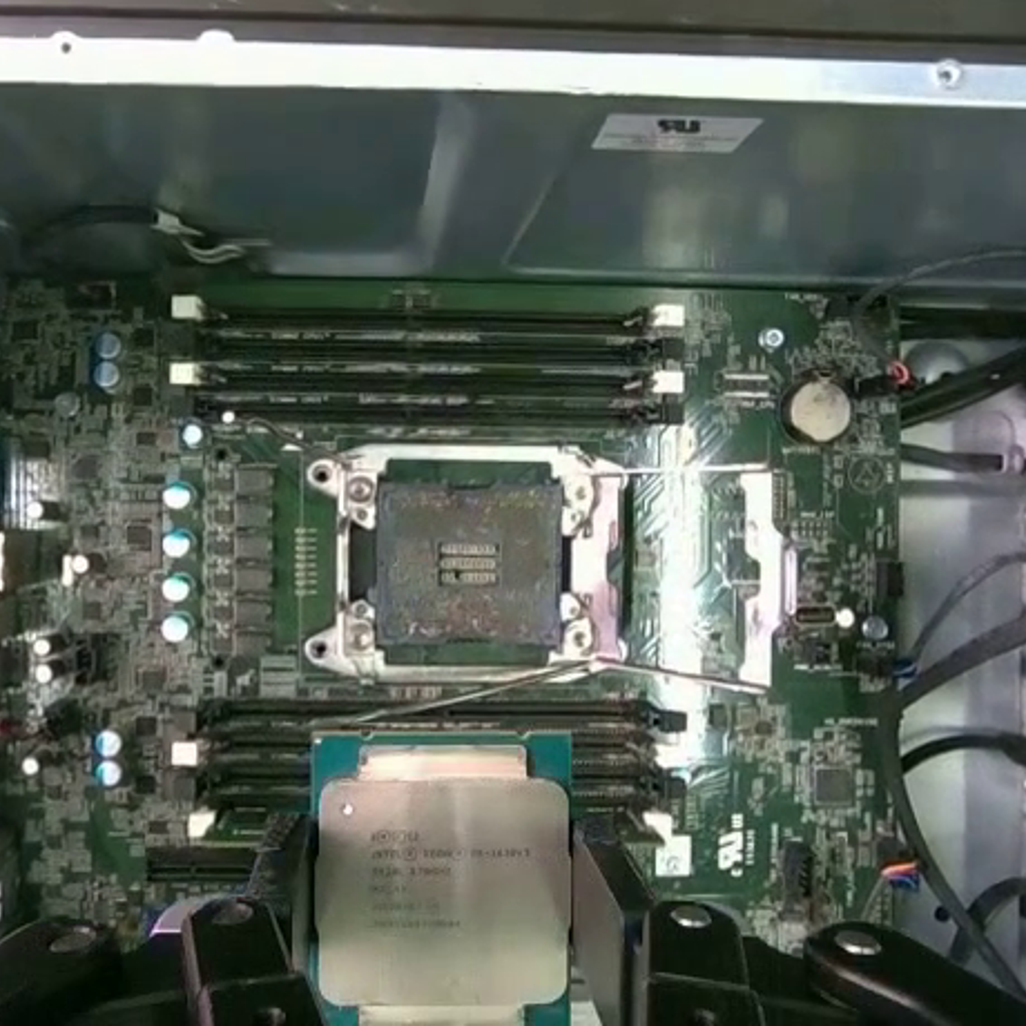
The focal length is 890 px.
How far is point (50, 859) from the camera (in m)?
0.281
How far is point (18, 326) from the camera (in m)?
0.282
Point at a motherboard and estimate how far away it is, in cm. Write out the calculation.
Pixel: (360, 502)
Edge pixels: (17, 606), (896, 615)
Size in pixels = sqrt((896 - 17)^2 + (615 - 606)^2) = 879 px
Real size: about 28.6 cm
Distance from the camera = focal length * real size / size in pixels = 890 * 28.6 / 879 = 29.0 cm
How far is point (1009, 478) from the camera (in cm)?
30.6
